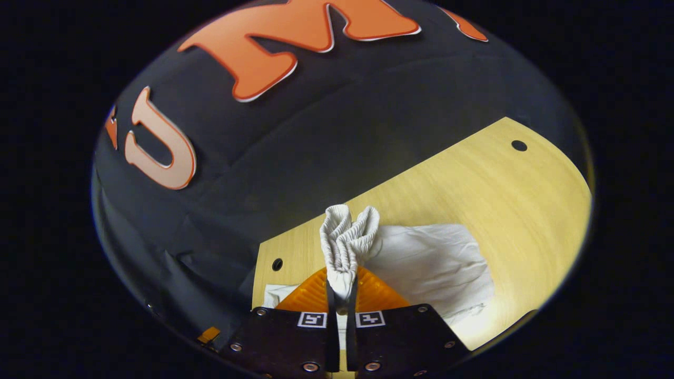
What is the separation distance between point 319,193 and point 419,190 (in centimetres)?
31.9

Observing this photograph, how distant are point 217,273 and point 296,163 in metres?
0.838

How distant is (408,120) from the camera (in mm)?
395

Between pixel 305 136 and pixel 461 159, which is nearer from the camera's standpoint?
pixel 305 136

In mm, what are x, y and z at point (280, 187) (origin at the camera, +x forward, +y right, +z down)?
(502, -179, -21)

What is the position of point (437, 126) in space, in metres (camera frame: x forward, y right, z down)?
(0.419, 0.308, -0.236)

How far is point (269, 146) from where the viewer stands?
388mm

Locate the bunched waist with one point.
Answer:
(347, 231)

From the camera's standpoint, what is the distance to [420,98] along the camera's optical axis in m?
0.338

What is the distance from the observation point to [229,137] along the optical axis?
33.9 centimetres

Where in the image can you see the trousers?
(432, 263)

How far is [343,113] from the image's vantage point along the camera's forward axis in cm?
35.5

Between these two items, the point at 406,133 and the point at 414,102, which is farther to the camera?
the point at 406,133

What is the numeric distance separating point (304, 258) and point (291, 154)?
38.5 cm

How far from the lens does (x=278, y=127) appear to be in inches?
13.88

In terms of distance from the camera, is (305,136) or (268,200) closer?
(305,136)

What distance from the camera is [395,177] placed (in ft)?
1.897

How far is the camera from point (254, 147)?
0.377m

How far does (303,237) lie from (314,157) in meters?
0.352
